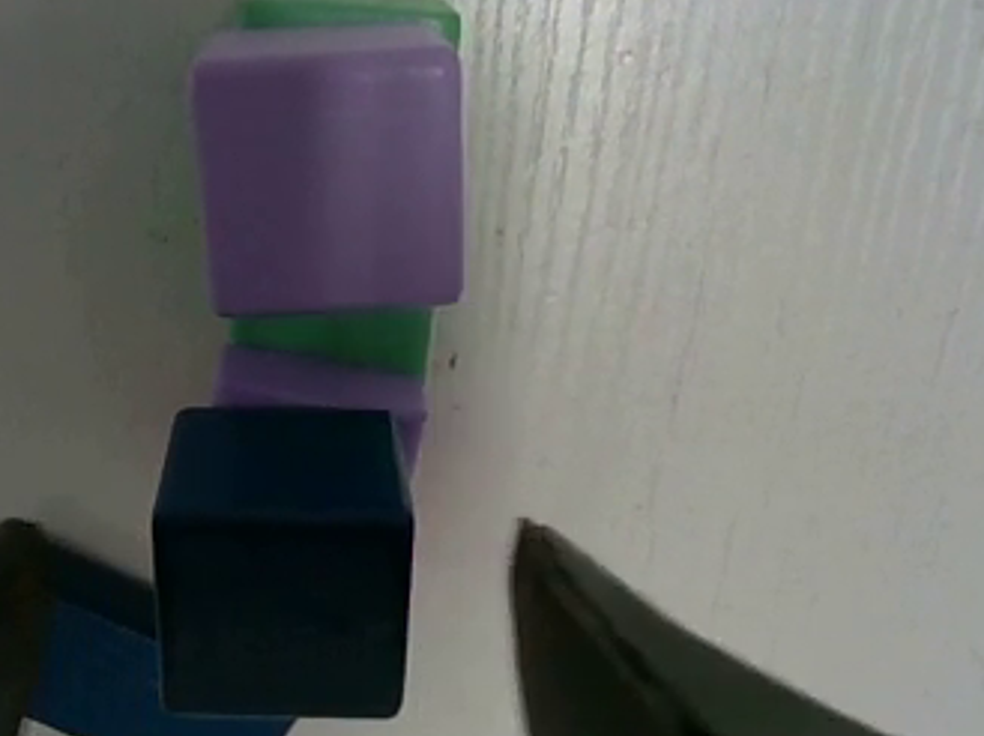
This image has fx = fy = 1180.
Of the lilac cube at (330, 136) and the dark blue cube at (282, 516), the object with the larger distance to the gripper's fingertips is the lilac cube.
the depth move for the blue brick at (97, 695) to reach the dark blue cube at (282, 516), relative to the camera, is closer
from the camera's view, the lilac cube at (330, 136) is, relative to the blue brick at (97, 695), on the right.
